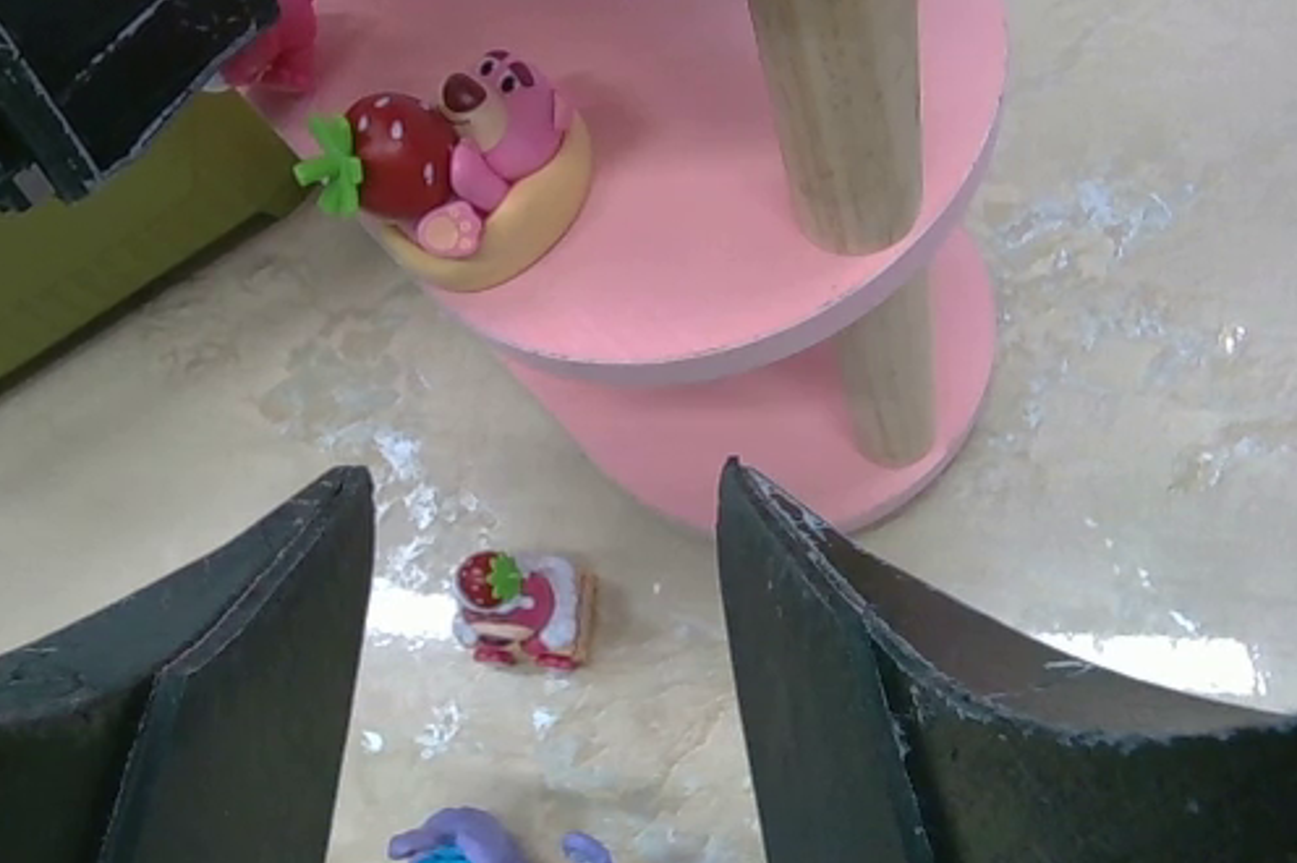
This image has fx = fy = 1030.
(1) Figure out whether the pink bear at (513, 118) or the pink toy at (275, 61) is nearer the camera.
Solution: pink bear
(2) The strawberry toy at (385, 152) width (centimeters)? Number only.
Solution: 3.0
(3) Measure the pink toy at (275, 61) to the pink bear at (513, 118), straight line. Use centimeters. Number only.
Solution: 10.5
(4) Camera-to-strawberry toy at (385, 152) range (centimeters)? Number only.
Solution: 23.7
